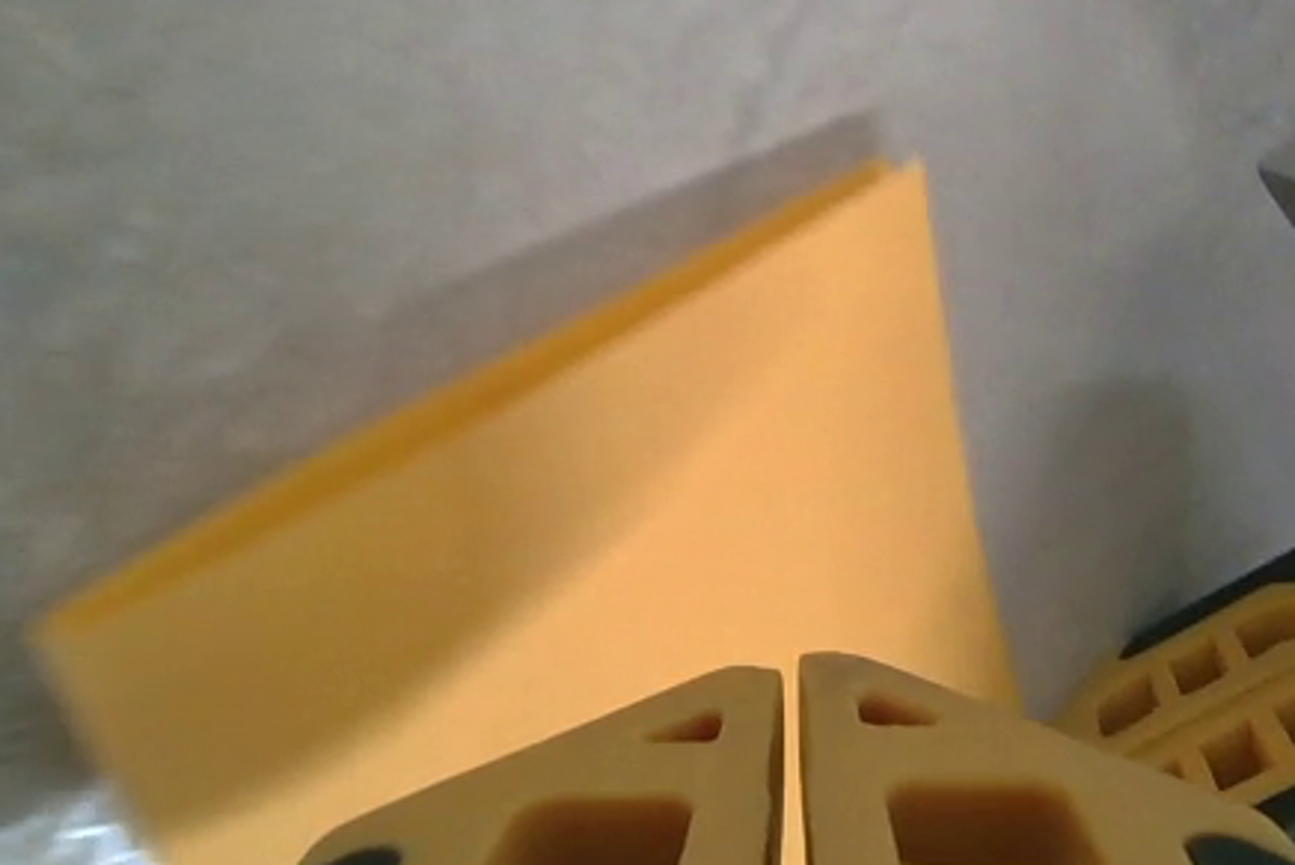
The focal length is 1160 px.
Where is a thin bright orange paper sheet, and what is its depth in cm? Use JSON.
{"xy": [708, 477], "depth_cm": 12.8}
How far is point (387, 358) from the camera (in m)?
0.10
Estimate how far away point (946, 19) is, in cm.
14.5
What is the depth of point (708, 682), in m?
0.09
